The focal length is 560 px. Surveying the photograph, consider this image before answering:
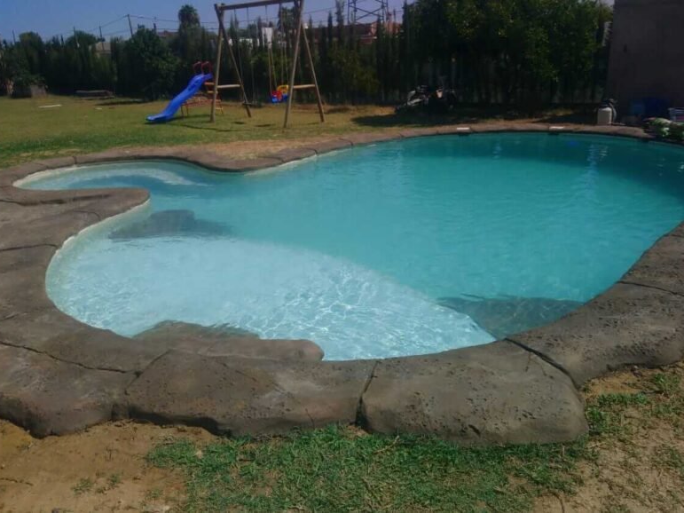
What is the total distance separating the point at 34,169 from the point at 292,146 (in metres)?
4.10

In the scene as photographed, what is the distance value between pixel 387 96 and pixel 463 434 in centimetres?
1409

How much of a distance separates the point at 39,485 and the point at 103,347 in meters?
1.01

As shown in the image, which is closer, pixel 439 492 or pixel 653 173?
pixel 439 492

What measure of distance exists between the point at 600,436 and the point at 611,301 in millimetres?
1302

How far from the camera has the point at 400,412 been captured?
2493 millimetres

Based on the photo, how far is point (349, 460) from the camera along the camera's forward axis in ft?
7.46

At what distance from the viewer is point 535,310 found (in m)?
4.33

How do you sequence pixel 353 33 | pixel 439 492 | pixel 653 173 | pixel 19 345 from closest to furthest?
pixel 439 492 < pixel 19 345 < pixel 653 173 < pixel 353 33

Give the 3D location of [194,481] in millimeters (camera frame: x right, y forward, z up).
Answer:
(-585, 2188, -892)

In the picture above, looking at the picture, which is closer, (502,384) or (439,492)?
(439,492)

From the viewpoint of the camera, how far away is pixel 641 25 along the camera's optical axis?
10890 mm

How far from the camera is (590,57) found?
37.5ft

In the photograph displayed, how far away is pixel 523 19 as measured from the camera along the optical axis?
434 inches

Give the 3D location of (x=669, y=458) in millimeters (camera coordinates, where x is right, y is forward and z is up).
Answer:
(1286, 2215, -794)

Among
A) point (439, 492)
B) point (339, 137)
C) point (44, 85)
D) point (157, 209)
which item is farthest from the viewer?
point (44, 85)

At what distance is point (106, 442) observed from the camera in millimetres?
2466

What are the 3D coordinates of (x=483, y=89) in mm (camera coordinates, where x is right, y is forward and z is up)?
(3471, 13687, 4099)

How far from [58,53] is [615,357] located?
28.7 metres

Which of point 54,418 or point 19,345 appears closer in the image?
point 54,418

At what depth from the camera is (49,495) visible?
2.15 m

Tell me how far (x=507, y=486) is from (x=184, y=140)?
9.92 meters

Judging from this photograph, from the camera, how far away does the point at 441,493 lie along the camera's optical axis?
81.5 inches
